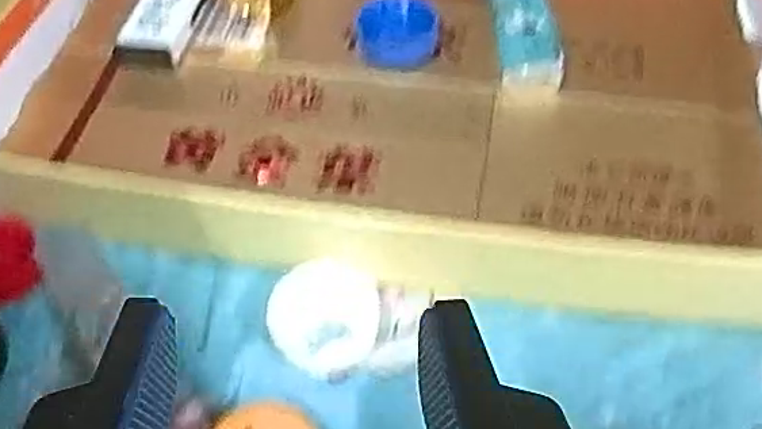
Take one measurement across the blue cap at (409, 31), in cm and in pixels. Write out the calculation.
Actual span ~ 3.4 cm
Endpoints: (351, 31), (443, 31)
Apparent span = 443 - 351 = 92 px
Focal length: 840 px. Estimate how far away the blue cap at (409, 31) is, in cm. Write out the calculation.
Distance from the camera = focal length * actual span / apparent span = 840 * 3.4 / 92 = 31.0 cm
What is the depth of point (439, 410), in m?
0.10
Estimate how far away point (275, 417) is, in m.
0.20
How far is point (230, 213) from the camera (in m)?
0.23
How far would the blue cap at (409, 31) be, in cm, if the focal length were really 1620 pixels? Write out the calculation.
Distance from the camera = focal length * actual span / apparent span = 1620 * 3.4 / 92 = 59.9 cm
